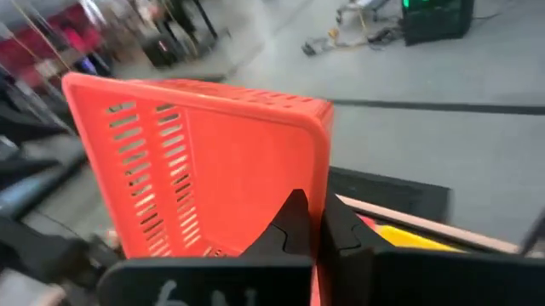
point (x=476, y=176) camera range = 1.37 m
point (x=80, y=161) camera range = 0.98 m
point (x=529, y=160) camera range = 1.33 m
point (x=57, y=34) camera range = 4.00 m
